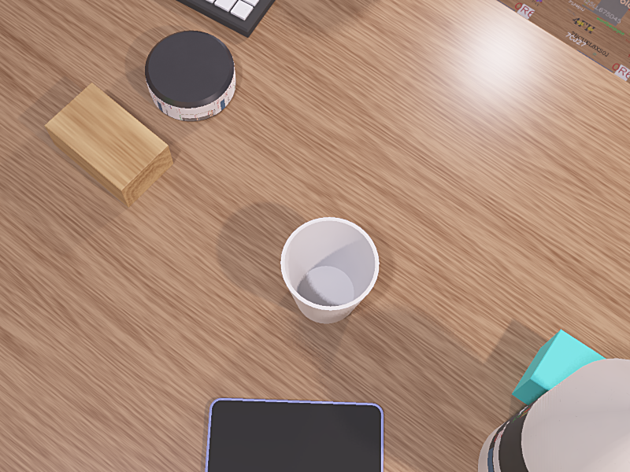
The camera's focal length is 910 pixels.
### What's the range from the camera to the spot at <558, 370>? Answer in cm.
About 73.5 centimeters.

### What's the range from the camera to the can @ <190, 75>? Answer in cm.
About 85.8 centimeters.

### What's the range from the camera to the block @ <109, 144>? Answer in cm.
About 82.5 centimeters.

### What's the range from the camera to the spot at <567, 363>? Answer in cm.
About 73.7 centimeters.

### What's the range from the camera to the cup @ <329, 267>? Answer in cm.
About 82.7 centimeters.

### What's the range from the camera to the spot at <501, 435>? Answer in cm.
About 70.5 centimeters.

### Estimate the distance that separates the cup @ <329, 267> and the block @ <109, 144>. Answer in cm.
About 22.9 centimeters.

